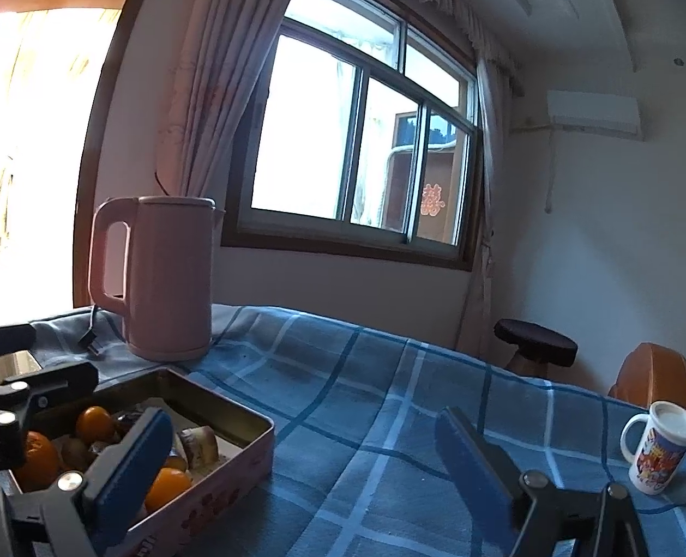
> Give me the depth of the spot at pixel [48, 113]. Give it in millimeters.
708
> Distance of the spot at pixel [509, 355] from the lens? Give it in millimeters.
2232
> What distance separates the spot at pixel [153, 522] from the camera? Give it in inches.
4.8
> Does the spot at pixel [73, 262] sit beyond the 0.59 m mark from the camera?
Yep
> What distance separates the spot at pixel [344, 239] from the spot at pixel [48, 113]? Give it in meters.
1.403
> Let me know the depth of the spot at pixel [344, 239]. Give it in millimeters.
1604
